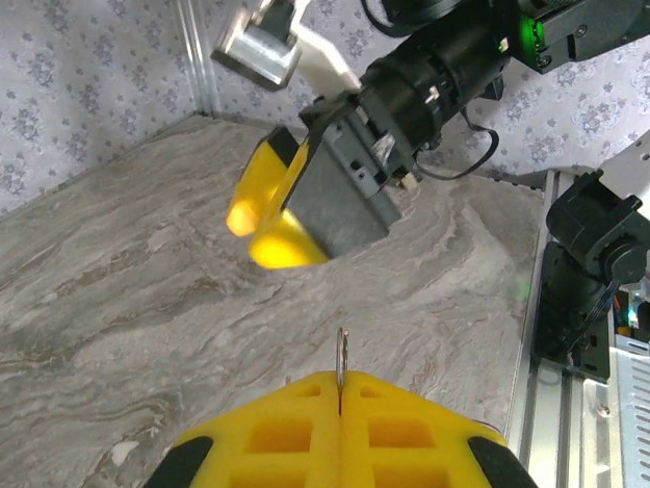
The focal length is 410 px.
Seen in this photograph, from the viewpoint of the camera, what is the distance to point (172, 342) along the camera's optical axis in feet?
1.415

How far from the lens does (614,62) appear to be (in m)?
0.564

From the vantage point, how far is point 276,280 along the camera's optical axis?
49.9 centimetres

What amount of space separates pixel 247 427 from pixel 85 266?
542 millimetres

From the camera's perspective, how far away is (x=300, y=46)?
0.688ft

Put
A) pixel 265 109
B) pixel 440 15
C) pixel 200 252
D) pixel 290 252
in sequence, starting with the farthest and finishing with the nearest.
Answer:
1. pixel 265 109
2. pixel 200 252
3. pixel 440 15
4. pixel 290 252

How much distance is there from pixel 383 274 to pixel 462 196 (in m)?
0.221

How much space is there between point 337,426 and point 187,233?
0.541 m

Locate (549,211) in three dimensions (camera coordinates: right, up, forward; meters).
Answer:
(0.230, 0.033, 0.410)

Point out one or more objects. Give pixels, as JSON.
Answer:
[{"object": "thin silvery-grey metal oval keyring", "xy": [341, 369]}]

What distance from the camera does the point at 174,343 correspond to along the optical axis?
16.98 inches

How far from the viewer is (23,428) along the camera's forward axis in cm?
36.5

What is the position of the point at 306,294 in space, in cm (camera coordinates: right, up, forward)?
(-2.2, -6.0, 48.0)

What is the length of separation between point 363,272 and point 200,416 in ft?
0.801

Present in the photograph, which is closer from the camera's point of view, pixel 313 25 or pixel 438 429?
pixel 438 429

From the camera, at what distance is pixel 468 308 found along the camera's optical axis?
0.459 metres

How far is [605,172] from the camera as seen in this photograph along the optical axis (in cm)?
37.1
